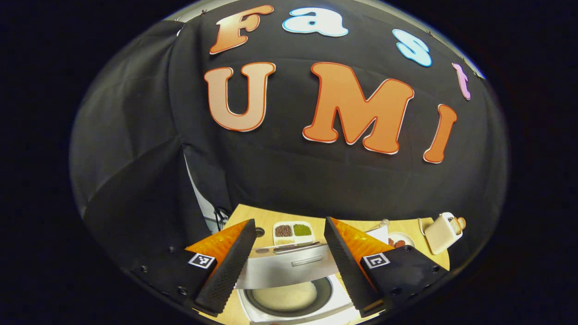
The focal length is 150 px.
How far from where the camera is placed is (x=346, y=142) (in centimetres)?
47.4

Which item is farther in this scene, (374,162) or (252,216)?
(252,216)

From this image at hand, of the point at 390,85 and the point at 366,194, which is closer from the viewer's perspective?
the point at 390,85

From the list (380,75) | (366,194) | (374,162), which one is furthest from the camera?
(366,194)

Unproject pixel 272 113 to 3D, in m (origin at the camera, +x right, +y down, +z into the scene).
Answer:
(-0.057, -0.192, 0.484)

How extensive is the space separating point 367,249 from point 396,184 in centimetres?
59.3

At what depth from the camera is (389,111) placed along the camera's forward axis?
1.240ft

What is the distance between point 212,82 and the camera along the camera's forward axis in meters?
0.465

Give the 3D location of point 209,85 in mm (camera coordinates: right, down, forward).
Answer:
(-337, -369, 476)

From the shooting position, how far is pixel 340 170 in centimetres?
53.6

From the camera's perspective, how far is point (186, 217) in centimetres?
72.6

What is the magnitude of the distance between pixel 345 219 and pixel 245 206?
51.9 centimetres

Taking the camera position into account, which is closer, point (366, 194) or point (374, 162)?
point (374, 162)

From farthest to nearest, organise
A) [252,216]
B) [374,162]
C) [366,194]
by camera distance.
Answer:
[252,216] → [366,194] → [374,162]

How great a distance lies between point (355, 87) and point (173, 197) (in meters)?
0.996

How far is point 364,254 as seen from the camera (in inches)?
2.89

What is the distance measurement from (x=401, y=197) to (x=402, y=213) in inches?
6.43

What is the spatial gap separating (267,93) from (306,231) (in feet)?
2.041

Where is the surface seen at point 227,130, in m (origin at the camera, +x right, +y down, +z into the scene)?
(-0.262, -0.153, 0.578)

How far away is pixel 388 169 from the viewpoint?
0.487 m

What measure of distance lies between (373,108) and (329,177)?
1.094ft

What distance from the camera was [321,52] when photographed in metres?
0.333

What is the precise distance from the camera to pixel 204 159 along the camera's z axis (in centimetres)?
74.7
